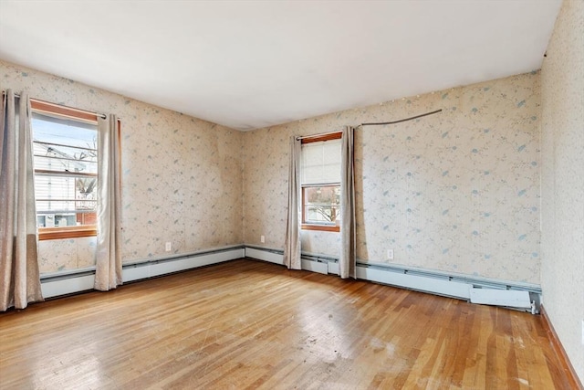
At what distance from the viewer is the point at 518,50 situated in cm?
264

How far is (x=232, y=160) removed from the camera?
218 inches

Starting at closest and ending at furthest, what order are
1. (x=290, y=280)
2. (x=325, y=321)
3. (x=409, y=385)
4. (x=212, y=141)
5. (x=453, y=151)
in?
(x=409, y=385) < (x=325, y=321) < (x=453, y=151) < (x=290, y=280) < (x=212, y=141)

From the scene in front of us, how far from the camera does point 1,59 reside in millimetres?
2889

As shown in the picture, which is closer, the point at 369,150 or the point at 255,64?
the point at 255,64

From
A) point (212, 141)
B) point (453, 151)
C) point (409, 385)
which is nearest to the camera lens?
point (409, 385)

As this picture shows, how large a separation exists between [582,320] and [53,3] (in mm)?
4063

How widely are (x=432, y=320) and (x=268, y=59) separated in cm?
307

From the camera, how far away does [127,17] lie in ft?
7.18

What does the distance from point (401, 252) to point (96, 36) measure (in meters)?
4.12

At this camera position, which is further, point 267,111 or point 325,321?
point 267,111

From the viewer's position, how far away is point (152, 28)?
7.63 ft

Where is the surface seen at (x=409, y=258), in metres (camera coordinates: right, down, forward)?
(1.58, 0.86, 3.79)

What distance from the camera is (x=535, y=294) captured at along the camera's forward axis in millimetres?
3002

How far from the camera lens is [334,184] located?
4559mm

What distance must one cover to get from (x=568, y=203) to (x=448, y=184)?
157 centimetres

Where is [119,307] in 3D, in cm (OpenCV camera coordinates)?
(-187, 122, 305)

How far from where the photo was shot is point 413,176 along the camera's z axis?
3.76m

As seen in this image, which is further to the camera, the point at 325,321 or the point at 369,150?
the point at 369,150

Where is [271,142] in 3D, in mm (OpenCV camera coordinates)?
(-391, -1008, 5352)

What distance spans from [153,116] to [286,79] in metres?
2.23

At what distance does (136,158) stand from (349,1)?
3425 mm

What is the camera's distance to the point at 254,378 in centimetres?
185
